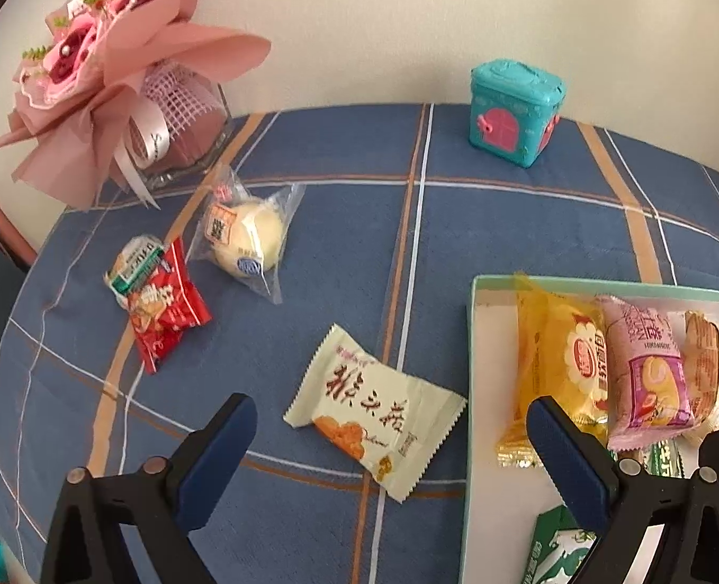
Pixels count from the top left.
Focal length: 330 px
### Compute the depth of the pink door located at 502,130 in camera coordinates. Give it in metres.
0.254 meters.

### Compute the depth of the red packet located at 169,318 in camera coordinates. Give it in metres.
0.200 meters.

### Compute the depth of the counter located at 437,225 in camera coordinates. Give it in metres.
0.240 meters.

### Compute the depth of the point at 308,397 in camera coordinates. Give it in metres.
0.184 meters.

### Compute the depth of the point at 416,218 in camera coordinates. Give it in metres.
0.246 meters.

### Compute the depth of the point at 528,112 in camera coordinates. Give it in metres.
0.219 meters.

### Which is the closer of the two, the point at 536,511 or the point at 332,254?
The point at 536,511.

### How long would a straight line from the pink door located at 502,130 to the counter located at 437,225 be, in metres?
0.123 meters.

